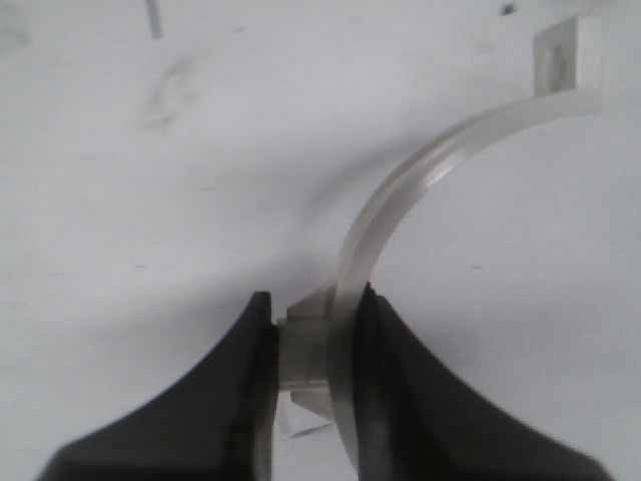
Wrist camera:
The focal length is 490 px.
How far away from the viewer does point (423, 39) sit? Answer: 209 millimeters
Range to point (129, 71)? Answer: 199 millimeters
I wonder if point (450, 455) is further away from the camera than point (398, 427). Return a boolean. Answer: false
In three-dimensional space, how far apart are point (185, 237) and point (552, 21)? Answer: 181 millimeters
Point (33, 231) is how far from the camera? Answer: 197 millimeters
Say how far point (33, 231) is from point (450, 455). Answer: 189 millimeters
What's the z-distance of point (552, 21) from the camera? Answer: 214 millimeters
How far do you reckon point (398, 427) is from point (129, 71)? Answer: 175 millimeters
